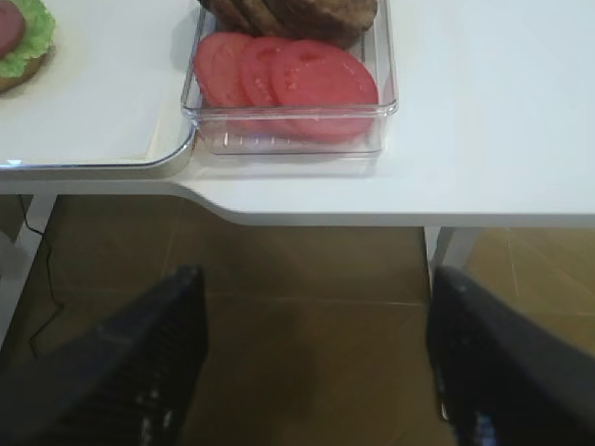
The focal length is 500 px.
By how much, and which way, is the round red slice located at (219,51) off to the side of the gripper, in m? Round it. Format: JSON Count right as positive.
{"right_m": -0.06}

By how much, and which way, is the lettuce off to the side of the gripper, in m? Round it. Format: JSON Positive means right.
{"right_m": -0.21}

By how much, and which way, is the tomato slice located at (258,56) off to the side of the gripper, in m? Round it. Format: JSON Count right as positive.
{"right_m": -0.04}

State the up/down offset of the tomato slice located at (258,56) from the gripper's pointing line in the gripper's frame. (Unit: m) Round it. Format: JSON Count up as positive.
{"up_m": 0.03}

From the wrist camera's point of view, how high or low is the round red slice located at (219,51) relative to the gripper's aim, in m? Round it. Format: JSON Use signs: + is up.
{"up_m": 0.04}

